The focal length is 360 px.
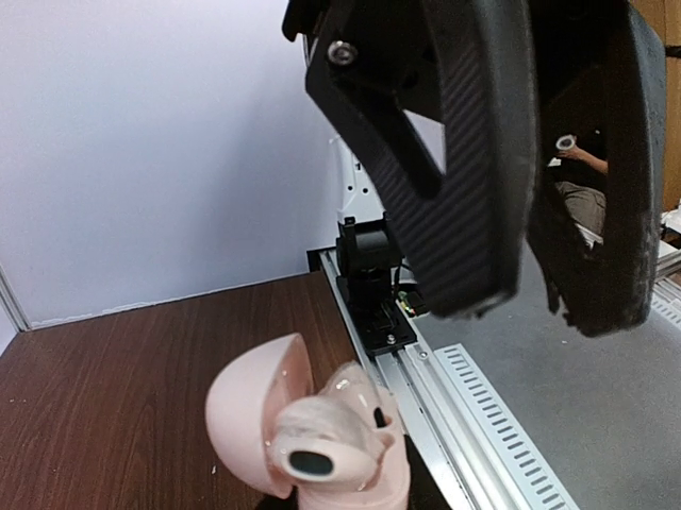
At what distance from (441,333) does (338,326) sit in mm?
142

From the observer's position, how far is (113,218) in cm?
56.0

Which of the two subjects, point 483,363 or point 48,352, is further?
point 48,352

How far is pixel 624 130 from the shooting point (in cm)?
5.4

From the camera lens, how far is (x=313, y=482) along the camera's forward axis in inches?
2.07

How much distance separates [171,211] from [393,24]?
0.62m

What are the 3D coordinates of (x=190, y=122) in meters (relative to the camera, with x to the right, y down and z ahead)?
(-0.267, -0.241, 0.529)

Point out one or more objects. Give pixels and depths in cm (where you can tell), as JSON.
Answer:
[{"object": "earbud", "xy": [319, 458]}, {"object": "open pink charging case", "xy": [247, 408], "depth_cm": 5.5}]

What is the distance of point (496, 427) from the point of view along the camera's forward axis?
12.58 inches

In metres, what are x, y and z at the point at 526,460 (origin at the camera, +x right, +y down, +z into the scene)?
(0.168, 0.186, 0.279)

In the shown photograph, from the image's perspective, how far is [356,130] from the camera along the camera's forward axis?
0.07 m

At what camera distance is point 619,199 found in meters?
0.06

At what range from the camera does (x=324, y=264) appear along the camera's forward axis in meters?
0.67

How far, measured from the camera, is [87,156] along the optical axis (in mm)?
502

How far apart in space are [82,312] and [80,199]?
235 millimetres

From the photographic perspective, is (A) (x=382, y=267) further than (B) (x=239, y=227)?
No

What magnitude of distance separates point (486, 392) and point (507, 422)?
4.6 cm

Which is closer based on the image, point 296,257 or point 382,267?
point 382,267
